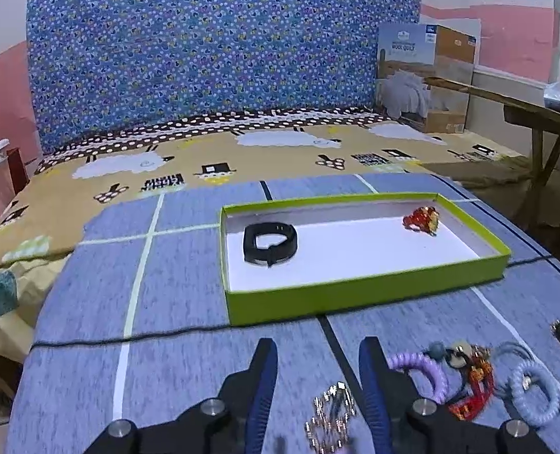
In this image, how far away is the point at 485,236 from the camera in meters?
0.298

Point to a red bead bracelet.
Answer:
[422, 221]

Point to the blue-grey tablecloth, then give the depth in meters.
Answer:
(178,302), 0.256 meters

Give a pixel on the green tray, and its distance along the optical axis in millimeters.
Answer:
(362, 292), 238 millimeters

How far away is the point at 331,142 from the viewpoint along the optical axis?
1.022 m

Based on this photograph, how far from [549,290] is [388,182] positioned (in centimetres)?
30.6

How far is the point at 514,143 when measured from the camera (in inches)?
43.50

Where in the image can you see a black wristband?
(268, 243)

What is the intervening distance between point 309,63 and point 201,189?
119.4cm

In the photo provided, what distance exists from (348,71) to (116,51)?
3.644ft

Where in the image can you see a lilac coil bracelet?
(419, 367)

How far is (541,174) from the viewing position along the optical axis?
68.6 centimetres

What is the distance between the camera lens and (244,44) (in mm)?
1261

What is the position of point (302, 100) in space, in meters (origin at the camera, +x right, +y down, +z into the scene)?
(0.096, -0.625, 1.470)

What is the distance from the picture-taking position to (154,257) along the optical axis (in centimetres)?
32.0

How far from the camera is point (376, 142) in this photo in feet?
3.403

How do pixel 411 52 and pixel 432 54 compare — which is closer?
pixel 432 54

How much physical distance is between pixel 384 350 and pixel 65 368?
0.803 feet

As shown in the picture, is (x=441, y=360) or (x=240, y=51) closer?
(x=441, y=360)

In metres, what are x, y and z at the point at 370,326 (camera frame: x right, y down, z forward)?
(0.068, 0.076, 0.226)

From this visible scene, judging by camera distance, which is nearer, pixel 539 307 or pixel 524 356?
pixel 524 356

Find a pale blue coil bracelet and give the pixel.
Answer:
[535,397]

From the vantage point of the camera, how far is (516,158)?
0.921 metres
